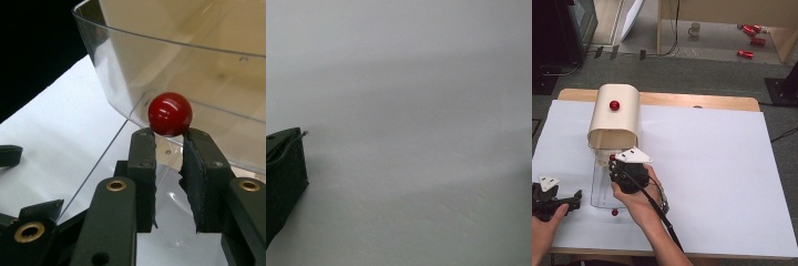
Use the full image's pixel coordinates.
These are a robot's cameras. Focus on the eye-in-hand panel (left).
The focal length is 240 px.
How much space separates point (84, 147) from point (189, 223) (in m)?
0.14

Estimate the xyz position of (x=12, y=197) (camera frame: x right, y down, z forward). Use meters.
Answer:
(-0.123, 0.067, 0.255)

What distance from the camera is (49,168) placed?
26.9 cm

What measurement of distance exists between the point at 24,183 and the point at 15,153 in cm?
3.5

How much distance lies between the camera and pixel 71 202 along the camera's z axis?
23.6 cm

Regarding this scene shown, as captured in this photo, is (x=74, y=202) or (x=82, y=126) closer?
(x=74, y=202)

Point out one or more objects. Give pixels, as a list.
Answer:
- clear plastic bin (246,83)
- small red ball (170,113)

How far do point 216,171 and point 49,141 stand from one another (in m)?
0.26

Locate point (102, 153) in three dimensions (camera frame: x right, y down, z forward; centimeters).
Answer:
(-3.3, 2.2, 26.6)

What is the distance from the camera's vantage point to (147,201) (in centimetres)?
7.7

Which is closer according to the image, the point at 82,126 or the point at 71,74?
the point at 82,126

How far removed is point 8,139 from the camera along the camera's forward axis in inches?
12.39

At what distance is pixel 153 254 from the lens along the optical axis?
7.46 inches

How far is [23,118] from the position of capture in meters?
0.34

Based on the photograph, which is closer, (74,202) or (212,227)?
(212,227)

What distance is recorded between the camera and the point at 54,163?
27.2 centimetres

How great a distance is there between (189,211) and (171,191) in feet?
0.08

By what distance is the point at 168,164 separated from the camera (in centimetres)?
22.5
